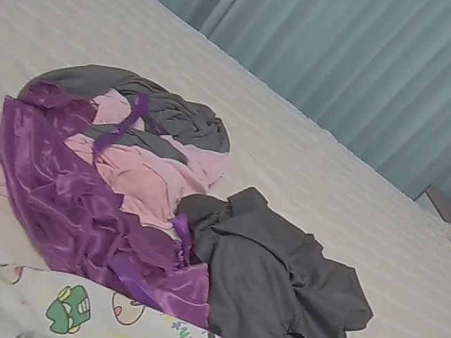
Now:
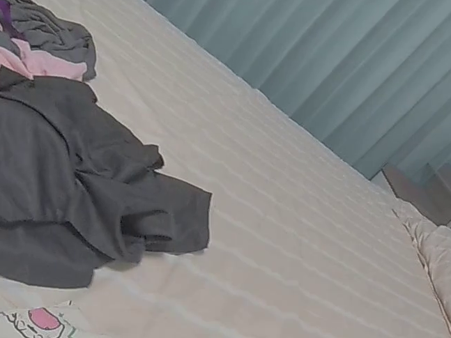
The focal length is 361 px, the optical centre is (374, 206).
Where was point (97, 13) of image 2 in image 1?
[192, 73]
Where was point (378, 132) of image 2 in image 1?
[425, 158]
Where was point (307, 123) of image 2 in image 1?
[361, 151]
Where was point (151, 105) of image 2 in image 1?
[274, 178]
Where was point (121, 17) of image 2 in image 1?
[209, 72]
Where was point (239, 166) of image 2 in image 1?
[348, 226]
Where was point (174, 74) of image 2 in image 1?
[271, 133]
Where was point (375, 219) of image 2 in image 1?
[440, 252]
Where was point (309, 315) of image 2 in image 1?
out of view
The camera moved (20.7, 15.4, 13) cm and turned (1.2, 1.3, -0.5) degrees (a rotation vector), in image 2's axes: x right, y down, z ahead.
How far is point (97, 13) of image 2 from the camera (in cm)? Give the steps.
Match in image 1: (192, 73)
Lens distortion: too large to triangulate
Estimated depth: about 69.5 cm
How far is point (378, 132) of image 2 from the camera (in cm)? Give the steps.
Match in image 1: (425, 158)
Lens distortion: small
Without the rotation = (425, 158) rotated by (-1.2, -1.3, 0.5) degrees = (417, 166)
Shift in x = 417 - 378 = 39 px
Pixels from centre = 417 - 374 = 43 px
Depth = (focal length * move right - pixels from centre * move ahead) / shift = (361 * 20.7 - 43 * 13) / 39 = (7472.7 - 559) / 39 = 6913.7 / 39 = 177.3 cm
